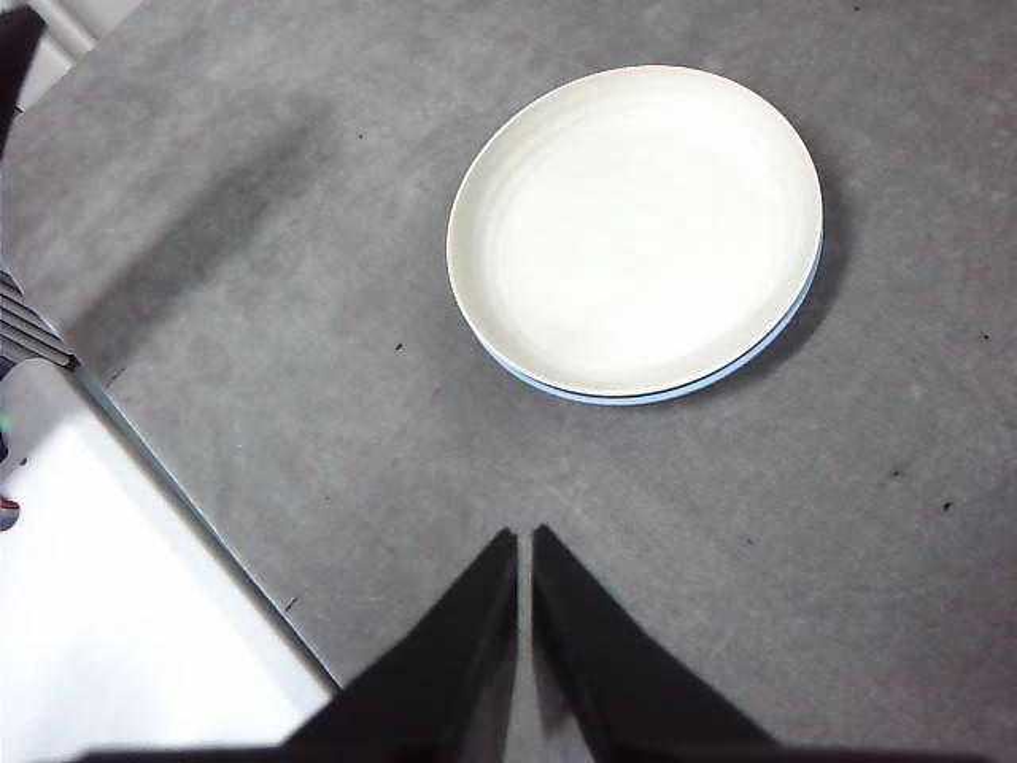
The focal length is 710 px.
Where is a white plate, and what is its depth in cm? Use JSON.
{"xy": [638, 221], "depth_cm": 41.9}
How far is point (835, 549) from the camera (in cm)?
32.7
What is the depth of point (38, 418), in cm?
49.4
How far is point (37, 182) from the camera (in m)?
0.613
